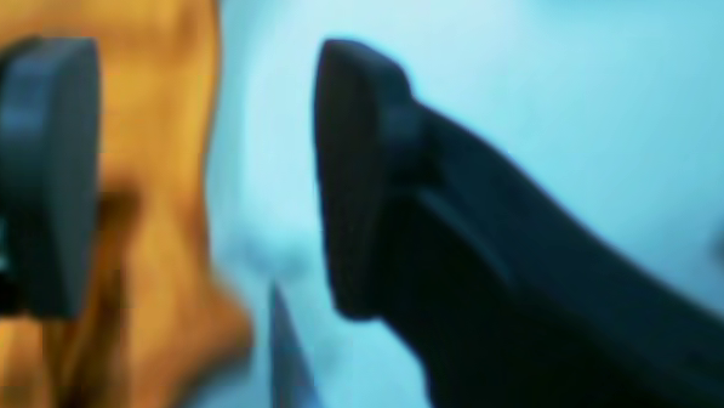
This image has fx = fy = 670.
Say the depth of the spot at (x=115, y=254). 20.4 cm.
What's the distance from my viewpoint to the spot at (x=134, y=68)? 20.6 cm.
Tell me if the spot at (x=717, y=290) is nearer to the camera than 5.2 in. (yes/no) No.
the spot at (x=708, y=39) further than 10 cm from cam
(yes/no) Yes.
